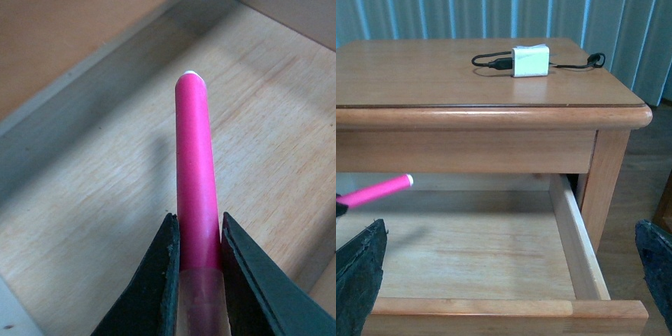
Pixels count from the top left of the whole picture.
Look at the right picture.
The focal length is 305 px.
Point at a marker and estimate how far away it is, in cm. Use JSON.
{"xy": [374, 191], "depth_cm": 31.8}
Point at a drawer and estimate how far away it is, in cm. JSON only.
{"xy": [466, 306], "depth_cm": 23.1}
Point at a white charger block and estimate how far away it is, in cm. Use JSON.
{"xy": [530, 61], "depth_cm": 39.6}
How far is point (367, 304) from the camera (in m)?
0.088
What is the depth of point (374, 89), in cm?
37.3
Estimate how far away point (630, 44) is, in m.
1.318
